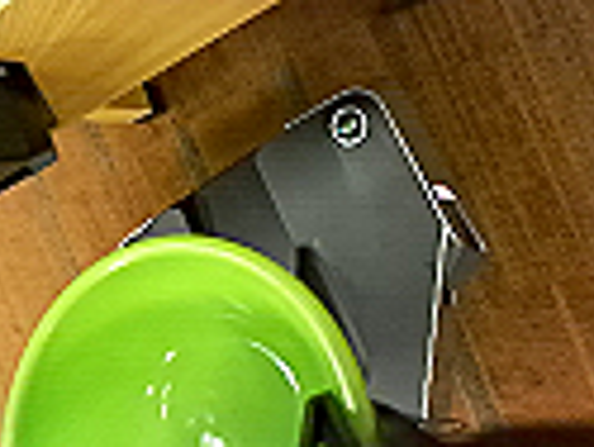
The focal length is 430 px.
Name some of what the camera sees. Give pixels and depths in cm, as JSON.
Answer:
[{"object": "green bowl", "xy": [182, 359], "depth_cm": 18.4}]

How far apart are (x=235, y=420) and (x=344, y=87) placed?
81.7cm

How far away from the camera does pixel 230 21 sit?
0.982ft

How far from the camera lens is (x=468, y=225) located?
65.6 cm

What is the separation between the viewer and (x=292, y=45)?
0.921 meters

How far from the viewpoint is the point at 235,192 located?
2.593 ft

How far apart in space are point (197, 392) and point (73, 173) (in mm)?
1279

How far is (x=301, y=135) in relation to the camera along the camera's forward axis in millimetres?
671

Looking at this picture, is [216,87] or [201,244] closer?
[201,244]

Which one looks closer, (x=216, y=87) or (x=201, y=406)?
(x=201, y=406)

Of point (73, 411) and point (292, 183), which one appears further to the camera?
point (292, 183)

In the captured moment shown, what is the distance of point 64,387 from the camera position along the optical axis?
16.8 cm

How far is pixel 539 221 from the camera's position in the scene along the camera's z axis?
80.8 centimetres

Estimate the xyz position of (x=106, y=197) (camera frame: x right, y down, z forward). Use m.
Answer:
(-0.559, -0.077, 1.240)

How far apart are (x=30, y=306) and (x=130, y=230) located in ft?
2.038

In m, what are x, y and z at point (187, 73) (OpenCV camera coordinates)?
(-0.267, -0.367, 1.038)

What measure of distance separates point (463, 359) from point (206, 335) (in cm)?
85.7

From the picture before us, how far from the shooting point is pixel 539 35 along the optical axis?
2.476 feet
